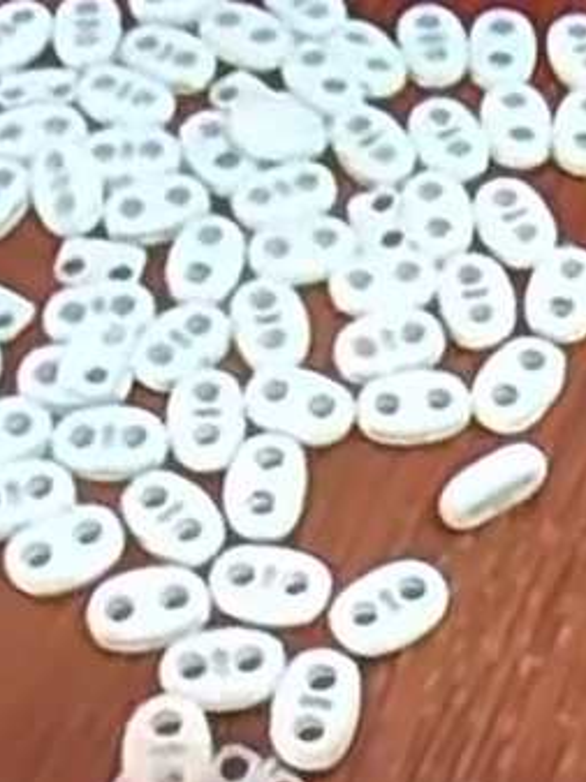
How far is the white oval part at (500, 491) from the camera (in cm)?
35.2
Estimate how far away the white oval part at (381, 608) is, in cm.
34.2
